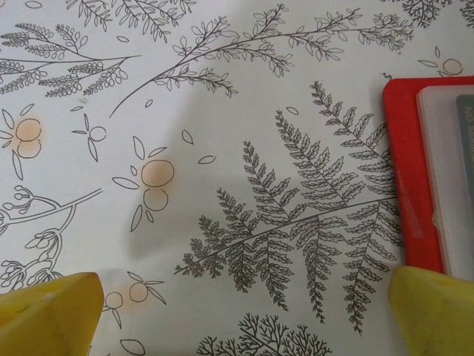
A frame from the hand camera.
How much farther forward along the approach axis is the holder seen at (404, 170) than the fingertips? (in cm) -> 2.6 cm.
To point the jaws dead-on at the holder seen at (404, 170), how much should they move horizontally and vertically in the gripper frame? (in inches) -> Right 2.3 in; up 1.1 in.
